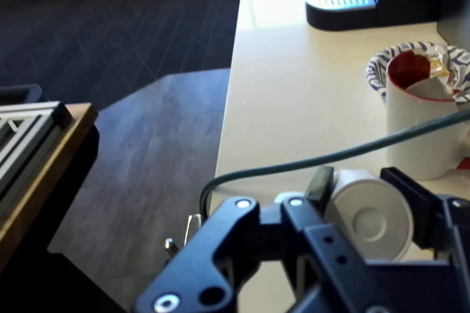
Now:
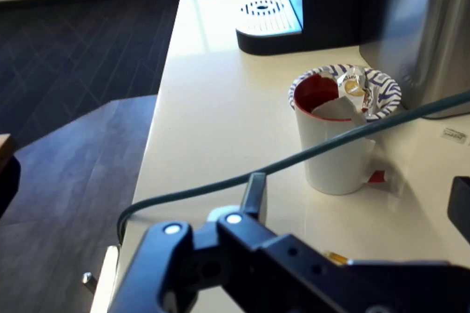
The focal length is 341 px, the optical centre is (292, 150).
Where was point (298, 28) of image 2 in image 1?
[372, 2]
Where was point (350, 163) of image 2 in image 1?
[441, 148]
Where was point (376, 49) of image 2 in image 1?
[457, 27]
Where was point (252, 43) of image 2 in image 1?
[322, 18]
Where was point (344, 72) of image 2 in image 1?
[424, 50]
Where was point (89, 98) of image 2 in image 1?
[146, 72]
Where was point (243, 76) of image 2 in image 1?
[313, 54]
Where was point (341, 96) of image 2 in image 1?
[432, 75]
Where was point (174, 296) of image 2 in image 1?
on the gripper
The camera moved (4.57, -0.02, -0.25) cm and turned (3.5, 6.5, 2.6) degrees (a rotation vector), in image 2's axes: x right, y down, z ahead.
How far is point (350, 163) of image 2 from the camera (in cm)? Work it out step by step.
In image 1: (441, 148)
Lens distortion: small
Without the rotation = (441, 148) rotated by (-3.5, -6.5, -2.6) degrees = (397, 163)
Shift in x = 397 − 350 = 47 px
Pixels from centre = 397 − 292 = 105 px
Depth = (focal length × move right − pixels from centre × move ahead) ÷ shift = (341 × 4.57 − 105 × (-0.25)) ÷ 47 = (1558.37 − (-26.25)) ÷ 47 = 1584.62 ÷ 47 = 33.7 cm
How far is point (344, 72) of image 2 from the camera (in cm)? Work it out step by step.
In image 1: (424, 50)
Lens distortion: small
Without the rotation = (424, 50) rotated by (-3.5, -6.5, -2.6) degrees = (376, 71)
Shift in x = 376 − 344 = 32 px
Pixels from centre = 376 − 292 = 84 px
Depth = (focal length × move right − pixels from centre × move ahead) ÷ shift = (341 × 4.57 − 84 × (-0.25)) ÷ 32 = (1558.37 − (-21)) ÷ 32 = 1579.37 ÷ 32 = 49.4 cm
